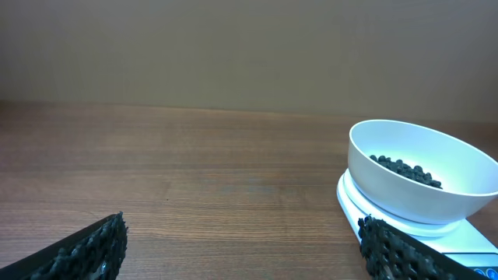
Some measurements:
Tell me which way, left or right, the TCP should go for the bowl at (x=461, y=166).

Right

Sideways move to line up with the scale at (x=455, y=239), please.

Right: 0.239 m

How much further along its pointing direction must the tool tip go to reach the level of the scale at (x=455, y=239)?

About 0.139 m

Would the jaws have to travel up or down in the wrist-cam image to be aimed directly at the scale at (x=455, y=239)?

Down

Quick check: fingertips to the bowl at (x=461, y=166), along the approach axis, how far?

About 0.212 m

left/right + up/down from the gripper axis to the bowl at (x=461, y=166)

Right: 0.280 m, then down: 0.105 m

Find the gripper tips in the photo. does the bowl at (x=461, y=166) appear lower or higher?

Higher

